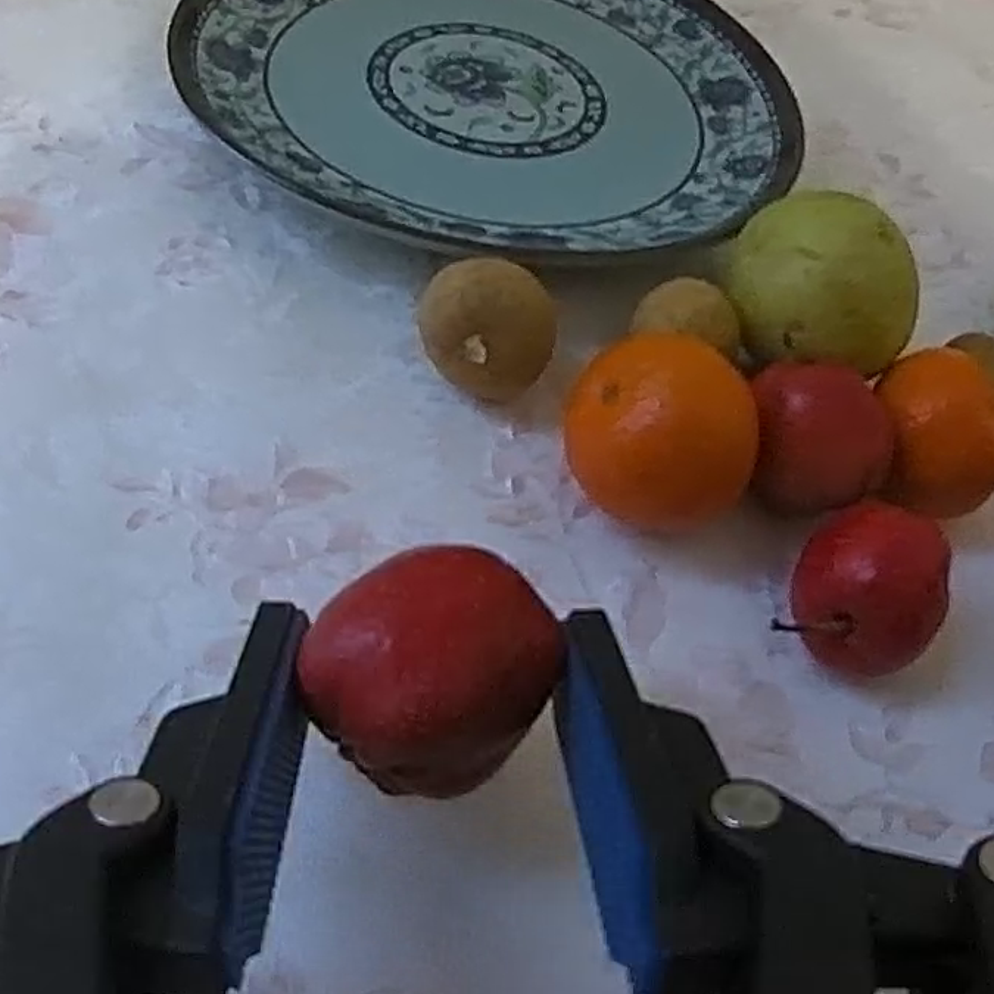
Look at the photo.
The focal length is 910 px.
A scan reads the image's pixels row by row starting from the bottom. Which does it reach first, the large green fruit at pixel column 825, row 276 or the red fruit at pixel column 441, row 654?
A. the large green fruit
B. the red fruit
B
To slide the orange at pixel column 661, row 414 toward the red fruit at pixel column 441, row 654, which way do I push it, right or left, from the camera's view?
A. left
B. right
A
Which border of the image, right or left, is farther from the orange at pixel column 661, row 414?
A. right
B. left
B
For a time-of-flight sensor at the lens, would the red fruit at pixel column 441, row 654 or the large green fruit at pixel column 825, row 276 return its echo earlier? Select the large green fruit at pixel column 825, row 276 or the red fruit at pixel column 441, row 654.
A. the large green fruit
B. the red fruit
B
Which way should the camera turn, right or left, for the large green fruit at pixel column 825, row 276 to leave the frame before whatever is at the centre of the current view does?
A. right
B. left
B
